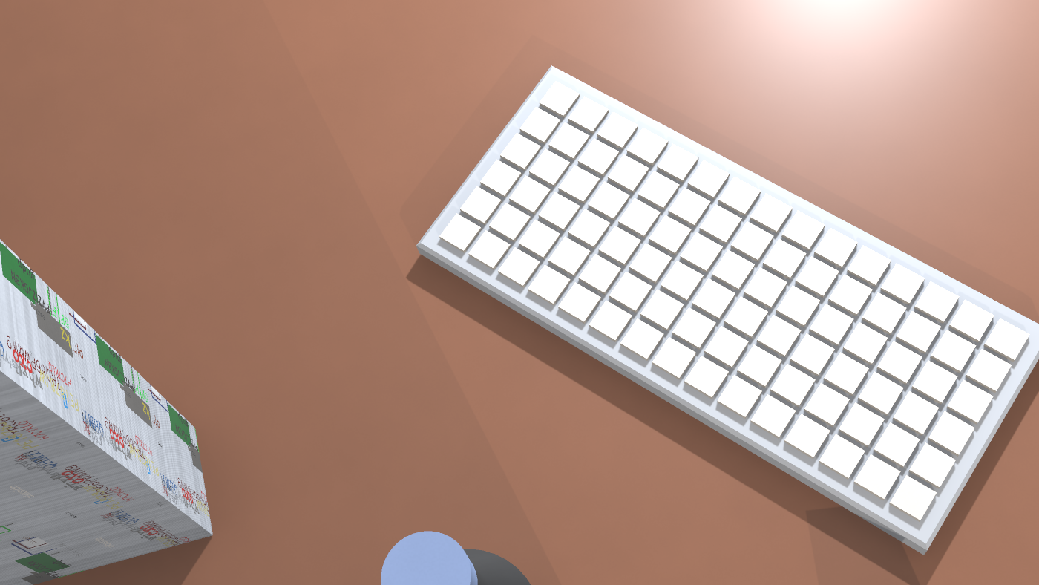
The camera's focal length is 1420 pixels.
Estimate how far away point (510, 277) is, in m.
0.742
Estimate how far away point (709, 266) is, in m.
0.733
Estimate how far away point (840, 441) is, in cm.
69.0
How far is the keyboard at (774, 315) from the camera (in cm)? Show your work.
Actual size: about 29.9 cm
Opposite edges: (491, 146), (988, 444)
Size in pixels = sqrt((988 - 491)^2 + (444 - 146)^2) = 579 px
Depth = focal length * actual size / size in pixels = 1420 * 29.9 / 579 = 73.3 cm
